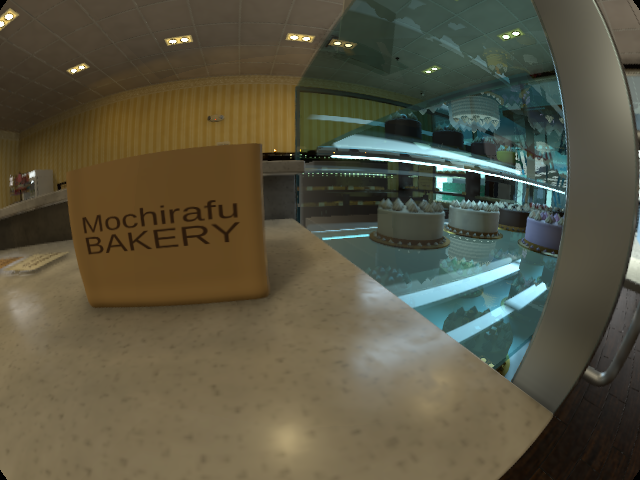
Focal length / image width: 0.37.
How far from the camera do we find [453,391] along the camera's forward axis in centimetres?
9.8

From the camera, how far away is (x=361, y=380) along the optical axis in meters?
0.117

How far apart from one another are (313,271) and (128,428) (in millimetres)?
246

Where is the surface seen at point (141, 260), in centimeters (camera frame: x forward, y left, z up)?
(17.3, 16.2, -1.9)

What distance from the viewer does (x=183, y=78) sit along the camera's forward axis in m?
3.288

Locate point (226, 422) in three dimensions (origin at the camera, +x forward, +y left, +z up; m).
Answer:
(0.085, 0.045, -0.088)

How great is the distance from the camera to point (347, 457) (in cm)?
7.0

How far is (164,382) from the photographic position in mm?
102

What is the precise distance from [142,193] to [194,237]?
0.206 feet

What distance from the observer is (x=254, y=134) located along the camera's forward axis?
13.351 ft

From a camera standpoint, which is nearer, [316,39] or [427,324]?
[427,324]

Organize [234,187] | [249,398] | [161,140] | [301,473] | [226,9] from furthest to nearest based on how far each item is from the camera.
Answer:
[161,140], [226,9], [234,187], [249,398], [301,473]

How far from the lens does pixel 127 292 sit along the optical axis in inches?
6.82

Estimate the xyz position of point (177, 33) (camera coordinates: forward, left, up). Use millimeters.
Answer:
(1900, 1908, 2765)

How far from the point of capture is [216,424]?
0.082 metres

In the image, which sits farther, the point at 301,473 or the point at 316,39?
the point at 316,39

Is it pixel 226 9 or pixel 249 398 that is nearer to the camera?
pixel 249 398

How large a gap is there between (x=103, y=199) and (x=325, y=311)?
22.7 centimetres

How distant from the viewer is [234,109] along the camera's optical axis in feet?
12.567

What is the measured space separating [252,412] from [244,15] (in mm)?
3496

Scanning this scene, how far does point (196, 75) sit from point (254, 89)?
1.208 meters

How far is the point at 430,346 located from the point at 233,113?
4.766 m

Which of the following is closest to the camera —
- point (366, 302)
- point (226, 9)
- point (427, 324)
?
point (427, 324)
